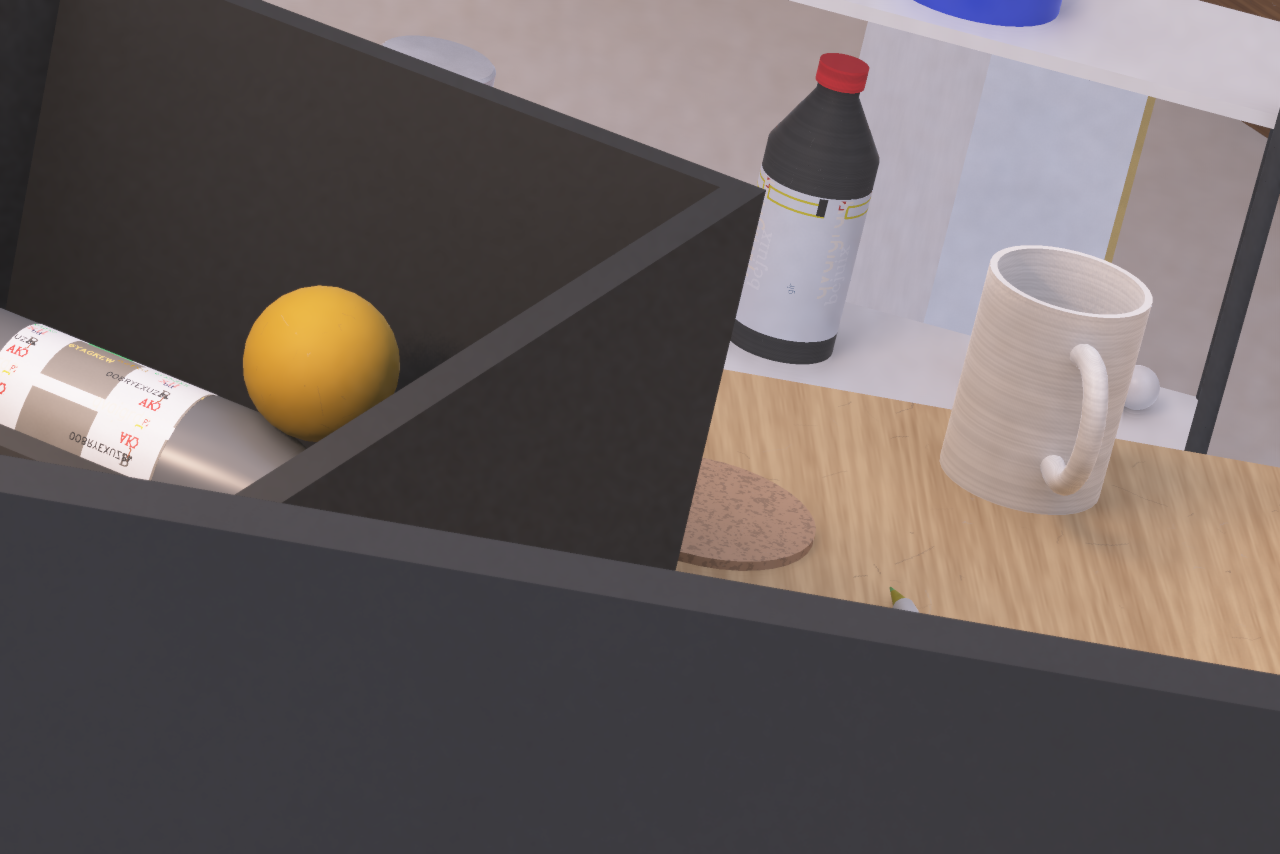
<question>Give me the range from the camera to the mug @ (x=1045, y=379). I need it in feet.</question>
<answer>7.0 ft</answer>
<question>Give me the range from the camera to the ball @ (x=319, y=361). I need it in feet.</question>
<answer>6.2 ft</answer>
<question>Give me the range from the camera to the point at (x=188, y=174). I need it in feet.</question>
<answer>6.7 ft</answer>
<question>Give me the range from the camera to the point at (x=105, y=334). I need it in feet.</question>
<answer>6.8 ft</answer>
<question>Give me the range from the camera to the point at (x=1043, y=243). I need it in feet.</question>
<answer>12.9 ft</answer>
